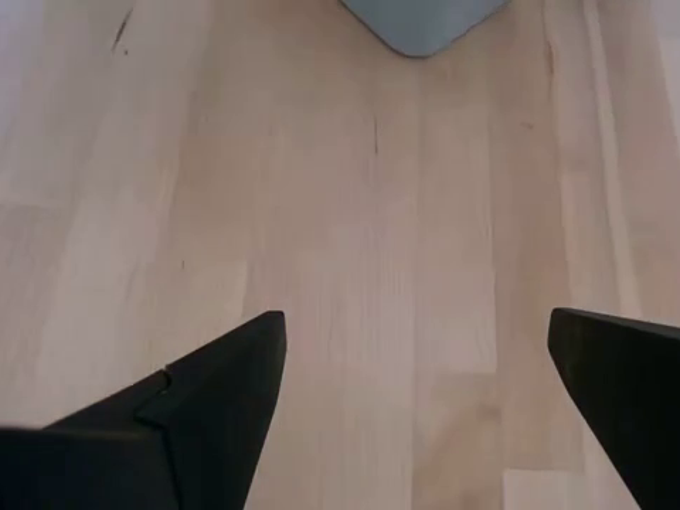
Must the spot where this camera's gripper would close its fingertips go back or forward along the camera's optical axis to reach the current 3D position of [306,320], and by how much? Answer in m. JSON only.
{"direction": "forward", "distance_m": 0.142}

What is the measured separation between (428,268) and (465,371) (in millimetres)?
61

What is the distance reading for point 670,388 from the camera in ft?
0.214

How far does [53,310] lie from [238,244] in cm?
9.6

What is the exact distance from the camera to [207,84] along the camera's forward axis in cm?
29.2

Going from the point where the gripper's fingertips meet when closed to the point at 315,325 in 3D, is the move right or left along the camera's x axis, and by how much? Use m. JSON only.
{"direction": "left", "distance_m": 0.033}

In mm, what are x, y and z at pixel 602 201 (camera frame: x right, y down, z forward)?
(171, -35, 285)

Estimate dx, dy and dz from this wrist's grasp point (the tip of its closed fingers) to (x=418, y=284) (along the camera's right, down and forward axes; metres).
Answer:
(0.025, -0.002, 0.152)

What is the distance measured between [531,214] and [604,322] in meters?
0.211

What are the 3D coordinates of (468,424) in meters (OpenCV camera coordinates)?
(0.068, 0.089, 0.237)

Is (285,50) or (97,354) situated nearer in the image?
(97,354)

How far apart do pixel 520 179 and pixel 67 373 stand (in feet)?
0.899

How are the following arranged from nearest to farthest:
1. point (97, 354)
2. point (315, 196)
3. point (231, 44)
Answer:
point (97, 354) → point (315, 196) → point (231, 44)

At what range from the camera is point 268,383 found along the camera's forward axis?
0.096 m

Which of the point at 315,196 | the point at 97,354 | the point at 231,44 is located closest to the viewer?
the point at 97,354

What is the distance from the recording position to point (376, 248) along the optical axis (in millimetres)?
265

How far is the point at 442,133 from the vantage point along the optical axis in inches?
11.52

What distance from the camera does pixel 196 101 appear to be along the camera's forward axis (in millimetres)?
288

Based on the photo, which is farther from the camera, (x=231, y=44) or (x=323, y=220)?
(x=231, y=44)

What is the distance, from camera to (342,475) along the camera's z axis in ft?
0.742

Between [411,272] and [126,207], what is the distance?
0.162 m

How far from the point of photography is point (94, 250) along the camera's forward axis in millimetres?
255

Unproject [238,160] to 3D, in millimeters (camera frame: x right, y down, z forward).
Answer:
(-59, -55, 277)

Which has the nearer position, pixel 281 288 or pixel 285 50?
pixel 281 288

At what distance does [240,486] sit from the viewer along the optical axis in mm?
83

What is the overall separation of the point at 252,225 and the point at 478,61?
0.194 meters

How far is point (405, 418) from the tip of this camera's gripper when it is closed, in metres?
0.145
